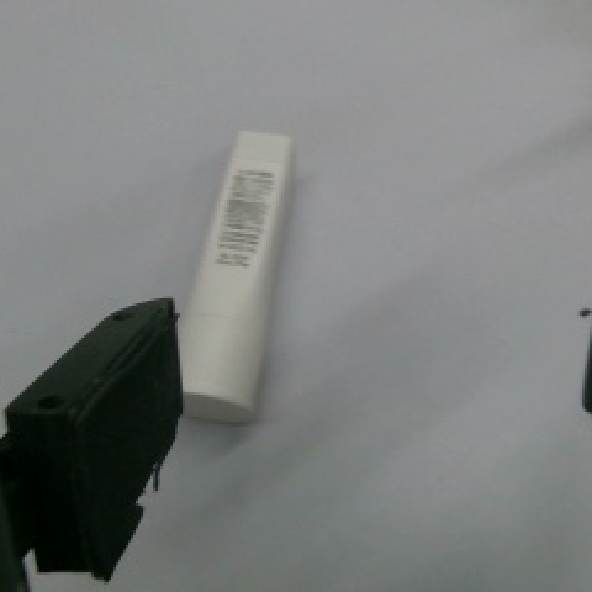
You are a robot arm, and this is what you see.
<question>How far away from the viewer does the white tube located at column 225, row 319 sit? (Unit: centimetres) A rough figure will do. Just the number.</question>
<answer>14</answer>
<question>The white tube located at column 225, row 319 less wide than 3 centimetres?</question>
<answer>Yes.</answer>
